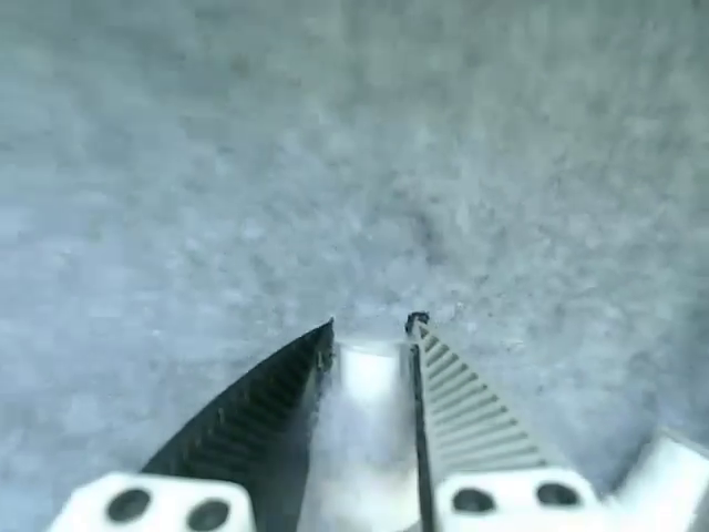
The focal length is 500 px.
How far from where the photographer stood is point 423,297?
0.457 feet

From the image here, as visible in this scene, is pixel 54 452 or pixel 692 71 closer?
pixel 692 71

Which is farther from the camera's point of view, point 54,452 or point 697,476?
point 54,452

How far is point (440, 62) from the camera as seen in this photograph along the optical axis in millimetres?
132

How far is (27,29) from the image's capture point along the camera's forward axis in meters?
0.137

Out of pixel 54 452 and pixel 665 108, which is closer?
pixel 665 108

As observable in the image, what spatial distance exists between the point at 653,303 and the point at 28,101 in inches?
7.11

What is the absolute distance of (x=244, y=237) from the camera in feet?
0.461

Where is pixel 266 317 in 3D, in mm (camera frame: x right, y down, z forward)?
(-25, 15, 143)

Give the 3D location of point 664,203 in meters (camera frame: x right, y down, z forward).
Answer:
(0.082, -0.017, 0.133)

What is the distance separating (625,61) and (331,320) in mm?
103

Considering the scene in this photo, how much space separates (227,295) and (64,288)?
48mm

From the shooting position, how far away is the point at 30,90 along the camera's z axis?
0.457ft

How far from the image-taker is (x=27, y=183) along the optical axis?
14.3cm

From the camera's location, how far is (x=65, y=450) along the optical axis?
0.494 ft

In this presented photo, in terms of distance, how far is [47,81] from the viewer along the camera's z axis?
0.139 metres

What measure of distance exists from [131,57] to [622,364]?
158mm

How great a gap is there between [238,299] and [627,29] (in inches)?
4.93

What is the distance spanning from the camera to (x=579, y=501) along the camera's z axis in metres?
0.072

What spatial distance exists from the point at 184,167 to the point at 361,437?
86 mm

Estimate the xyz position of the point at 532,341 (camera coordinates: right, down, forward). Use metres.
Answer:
(0.049, 0.021, 0.139)
